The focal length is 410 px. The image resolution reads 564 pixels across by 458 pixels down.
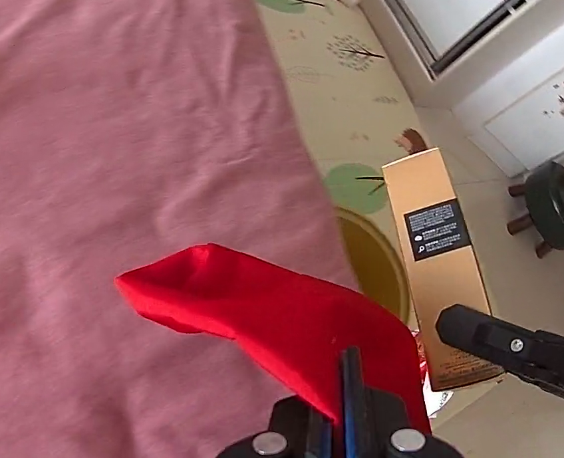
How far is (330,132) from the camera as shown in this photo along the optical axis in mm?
1149

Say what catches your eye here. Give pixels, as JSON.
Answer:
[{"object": "red cloth bag", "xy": [271, 315]}]

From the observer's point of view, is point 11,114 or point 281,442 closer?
point 281,442

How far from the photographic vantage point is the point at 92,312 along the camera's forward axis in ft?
0.84

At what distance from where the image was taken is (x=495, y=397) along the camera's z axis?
3.477 ft

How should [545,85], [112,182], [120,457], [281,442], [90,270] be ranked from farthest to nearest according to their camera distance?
1. [545,85]
2. [112,182]
3. [90,270]
4. [120,457]
5. [281,442]

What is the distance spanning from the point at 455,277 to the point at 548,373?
0.232 feet

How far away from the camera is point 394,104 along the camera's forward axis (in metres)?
1.33

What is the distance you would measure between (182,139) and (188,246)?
9.7cm

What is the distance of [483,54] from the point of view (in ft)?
3.75

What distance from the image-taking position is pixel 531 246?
1412mm

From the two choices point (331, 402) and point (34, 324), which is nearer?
point (331, 402)

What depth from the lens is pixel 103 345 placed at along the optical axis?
0.821 ft

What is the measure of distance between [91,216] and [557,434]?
5.335ft

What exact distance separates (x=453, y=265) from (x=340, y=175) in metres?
0.93

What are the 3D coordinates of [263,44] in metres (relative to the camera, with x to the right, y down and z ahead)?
(-0.026, -0.216, 0.445)

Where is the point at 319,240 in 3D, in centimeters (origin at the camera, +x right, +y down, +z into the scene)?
(3.3, 1.1, 36.3)

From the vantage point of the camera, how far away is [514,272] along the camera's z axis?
1.31 meters
